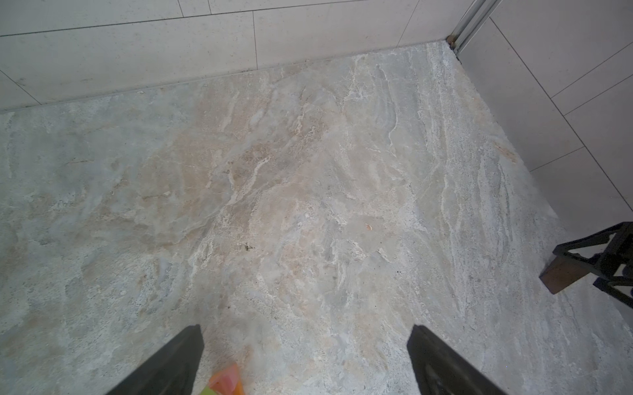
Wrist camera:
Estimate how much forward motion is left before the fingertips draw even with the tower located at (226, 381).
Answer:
Still 61 millimetres.
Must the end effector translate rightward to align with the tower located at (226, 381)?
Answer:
no
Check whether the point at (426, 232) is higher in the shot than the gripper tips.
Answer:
Yes.
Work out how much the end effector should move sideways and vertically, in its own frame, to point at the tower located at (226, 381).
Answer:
Move the gripper 75 millimetres left and 145 millimetres down.
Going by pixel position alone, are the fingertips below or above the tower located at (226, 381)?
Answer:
The fingertips appear above the tower located at (226, 381) in the picture.
